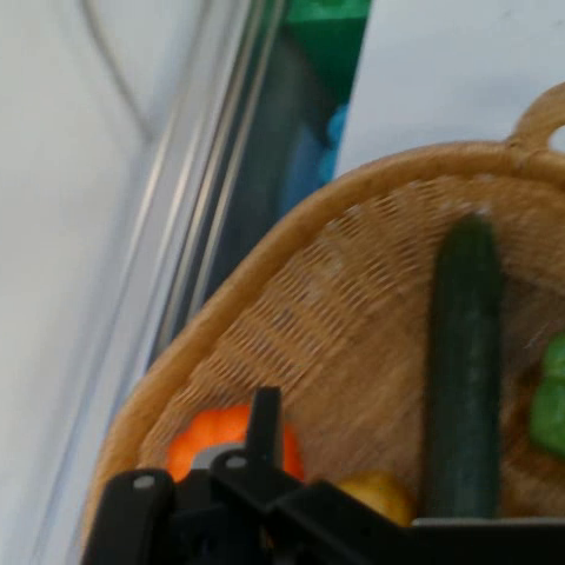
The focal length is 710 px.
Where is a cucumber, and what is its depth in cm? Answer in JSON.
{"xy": [462, 432], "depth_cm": 34.5}
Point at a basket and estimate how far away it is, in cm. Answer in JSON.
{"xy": [318, 317], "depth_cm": 44.1}
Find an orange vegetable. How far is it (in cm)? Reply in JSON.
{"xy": [215, 426], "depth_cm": 39.6}
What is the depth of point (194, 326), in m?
0.40
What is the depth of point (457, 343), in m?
0.37
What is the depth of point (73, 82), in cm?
54.5
